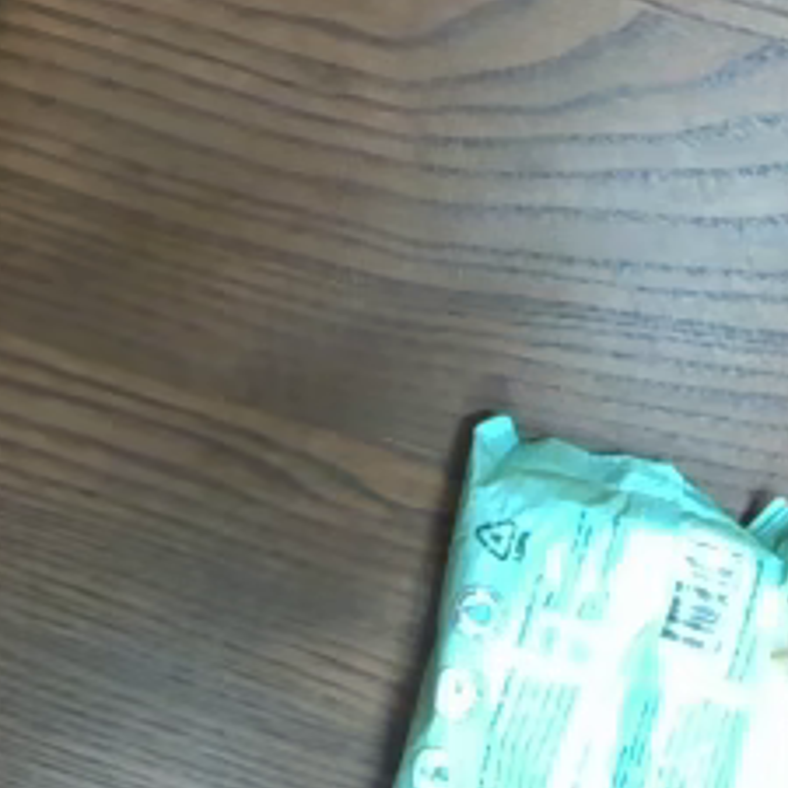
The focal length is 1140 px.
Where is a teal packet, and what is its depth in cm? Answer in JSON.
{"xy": [611, 604], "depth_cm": 25.7}
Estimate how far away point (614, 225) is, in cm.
27.8
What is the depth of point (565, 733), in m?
0.258
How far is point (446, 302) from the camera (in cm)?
28.2
